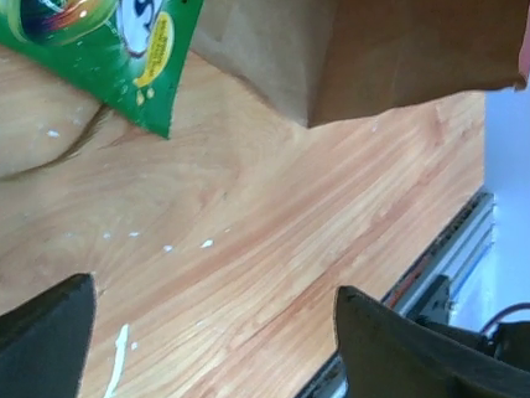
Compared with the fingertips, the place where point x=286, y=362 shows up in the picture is lower.
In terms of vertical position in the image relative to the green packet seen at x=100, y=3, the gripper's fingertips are further down.
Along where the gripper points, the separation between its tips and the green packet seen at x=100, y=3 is 6 centimeters.
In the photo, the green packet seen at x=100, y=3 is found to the left of the gripper.
